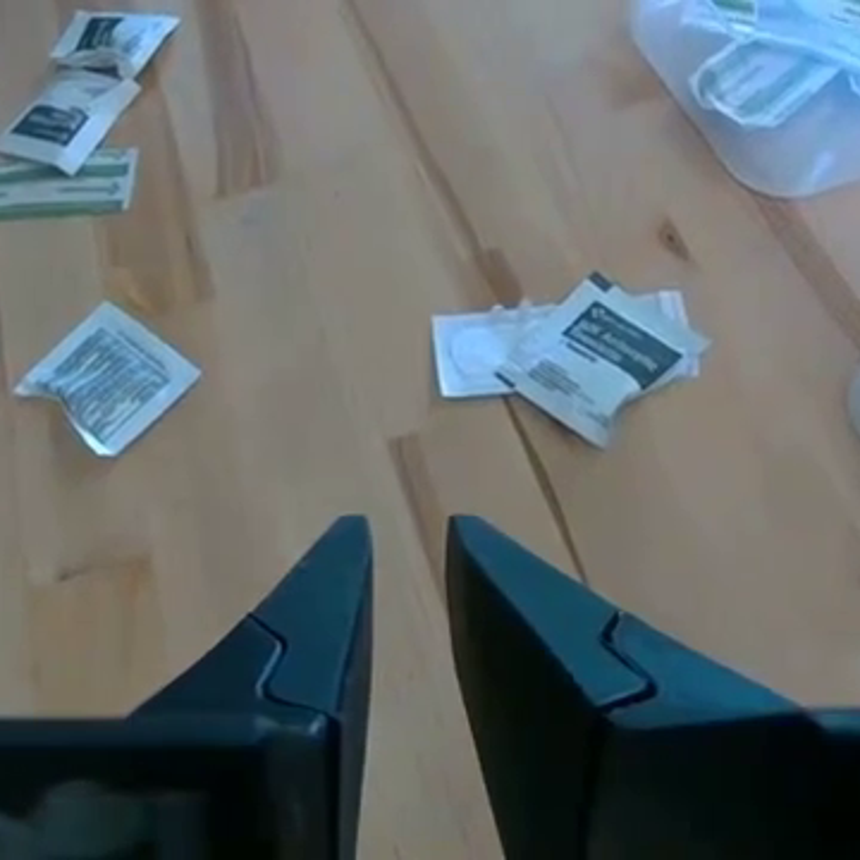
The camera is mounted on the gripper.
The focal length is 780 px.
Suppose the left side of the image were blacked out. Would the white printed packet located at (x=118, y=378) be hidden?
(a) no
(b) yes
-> b
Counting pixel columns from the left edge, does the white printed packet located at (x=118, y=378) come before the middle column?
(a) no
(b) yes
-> b
